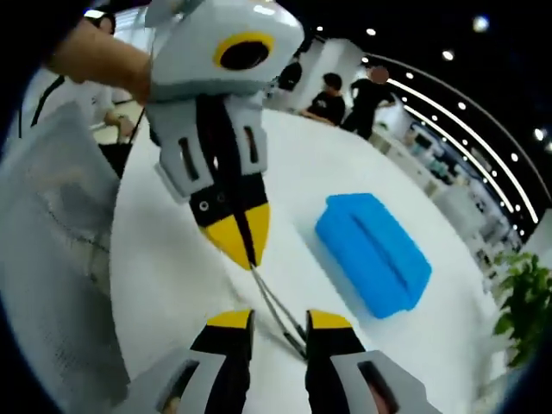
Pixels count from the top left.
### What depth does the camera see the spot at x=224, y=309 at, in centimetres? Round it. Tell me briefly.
Relative to the camera, the spot at x=224, y=309 sits at a depth of 14cm.

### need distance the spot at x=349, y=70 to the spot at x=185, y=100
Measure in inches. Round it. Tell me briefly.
As the crow flies, the spot at x=349, y=70 to the spot at x=185, y=100 is 165in.

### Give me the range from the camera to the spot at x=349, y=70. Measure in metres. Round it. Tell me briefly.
Seen from the camera, the spot at x=349, y=70 lies at a depth of 2.60m.

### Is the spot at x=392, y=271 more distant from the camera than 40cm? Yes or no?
No.

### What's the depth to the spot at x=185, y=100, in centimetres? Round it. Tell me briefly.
The camera is separated from the spot at x=185, y=100 by 8cm.

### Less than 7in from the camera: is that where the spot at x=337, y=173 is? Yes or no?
No.

